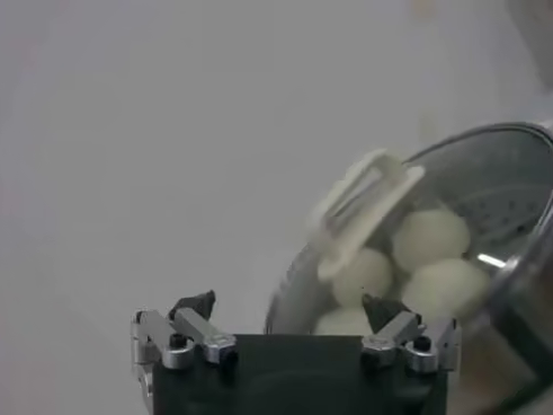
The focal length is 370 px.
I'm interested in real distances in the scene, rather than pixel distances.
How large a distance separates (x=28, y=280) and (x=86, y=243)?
9.8 cm

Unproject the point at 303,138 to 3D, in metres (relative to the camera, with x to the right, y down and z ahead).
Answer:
(0.048, -0.123, 0.665)

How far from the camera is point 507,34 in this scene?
0.779 metres

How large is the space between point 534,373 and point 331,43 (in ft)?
1.969

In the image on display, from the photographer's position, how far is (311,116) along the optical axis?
668mm

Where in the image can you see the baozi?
(429, 237)

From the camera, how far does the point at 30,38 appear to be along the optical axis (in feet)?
1.795

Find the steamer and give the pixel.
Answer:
(544, 226)

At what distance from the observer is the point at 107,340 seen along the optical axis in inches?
23.12

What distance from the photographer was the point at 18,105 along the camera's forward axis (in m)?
0.542

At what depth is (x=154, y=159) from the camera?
59.7cm

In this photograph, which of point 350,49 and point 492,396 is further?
point 350,49

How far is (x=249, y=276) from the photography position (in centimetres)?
64.6

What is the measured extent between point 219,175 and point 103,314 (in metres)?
0.289

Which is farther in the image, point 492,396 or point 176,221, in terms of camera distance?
point 176,221

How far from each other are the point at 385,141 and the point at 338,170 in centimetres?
11.3

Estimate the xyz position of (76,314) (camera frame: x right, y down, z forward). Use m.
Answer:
(-0.314, 0.166, 0.573)

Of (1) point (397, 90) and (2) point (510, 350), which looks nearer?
(2) point (510, 350)

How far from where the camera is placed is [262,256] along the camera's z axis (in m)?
0.651
